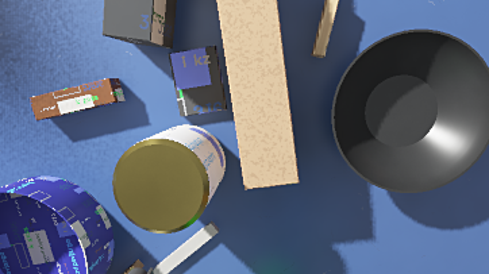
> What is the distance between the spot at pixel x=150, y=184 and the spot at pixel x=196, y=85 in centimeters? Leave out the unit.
12.3
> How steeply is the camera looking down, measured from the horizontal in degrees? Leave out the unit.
82
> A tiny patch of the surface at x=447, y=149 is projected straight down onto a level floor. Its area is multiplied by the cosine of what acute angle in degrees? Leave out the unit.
45
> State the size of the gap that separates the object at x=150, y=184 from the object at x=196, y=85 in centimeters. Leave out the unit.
0.8
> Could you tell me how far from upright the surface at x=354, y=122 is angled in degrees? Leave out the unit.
47
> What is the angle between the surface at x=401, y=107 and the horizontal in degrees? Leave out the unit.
0
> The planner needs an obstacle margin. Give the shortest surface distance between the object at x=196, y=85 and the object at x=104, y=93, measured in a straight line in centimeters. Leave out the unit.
5.3
